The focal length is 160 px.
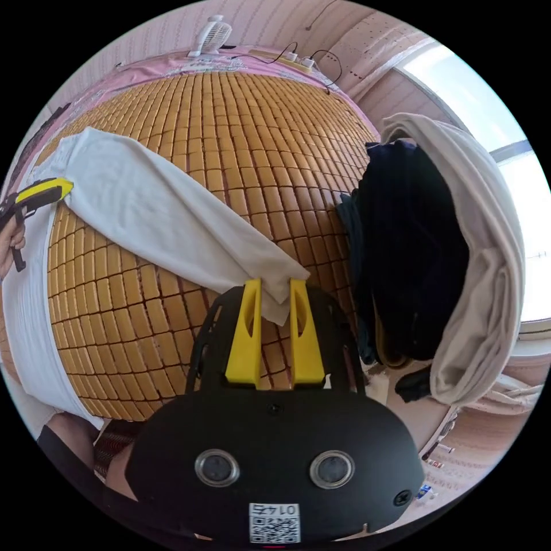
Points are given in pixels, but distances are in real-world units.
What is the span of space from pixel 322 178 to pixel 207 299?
0.287m

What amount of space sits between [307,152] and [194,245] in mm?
282

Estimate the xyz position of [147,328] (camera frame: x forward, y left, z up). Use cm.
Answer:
(15.6, 16.0, -5.9)

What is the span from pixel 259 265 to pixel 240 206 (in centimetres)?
8.9

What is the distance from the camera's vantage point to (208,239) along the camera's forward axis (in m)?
0.186

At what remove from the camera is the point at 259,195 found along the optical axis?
0.217 meters

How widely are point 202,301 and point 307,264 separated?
15.1cm

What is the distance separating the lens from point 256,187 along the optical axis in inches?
8.58

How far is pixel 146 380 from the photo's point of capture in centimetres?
14.5

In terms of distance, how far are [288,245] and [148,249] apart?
187mm

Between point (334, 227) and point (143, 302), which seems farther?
point (334, 227)

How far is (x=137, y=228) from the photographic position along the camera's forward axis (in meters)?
0.157

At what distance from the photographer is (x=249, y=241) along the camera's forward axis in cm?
19.4

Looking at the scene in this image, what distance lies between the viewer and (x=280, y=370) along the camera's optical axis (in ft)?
0.671

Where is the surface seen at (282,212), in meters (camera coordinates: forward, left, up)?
(0.224, -0.009, 0.099)

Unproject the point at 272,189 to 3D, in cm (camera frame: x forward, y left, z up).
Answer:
(22.4, 0.5, 13.8)

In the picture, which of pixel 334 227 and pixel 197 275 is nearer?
pixel 197 275

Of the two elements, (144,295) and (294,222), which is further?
(294,222)

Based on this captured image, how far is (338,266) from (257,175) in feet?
0.637

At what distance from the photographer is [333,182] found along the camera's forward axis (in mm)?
271

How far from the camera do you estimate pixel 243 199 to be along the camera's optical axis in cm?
20.9
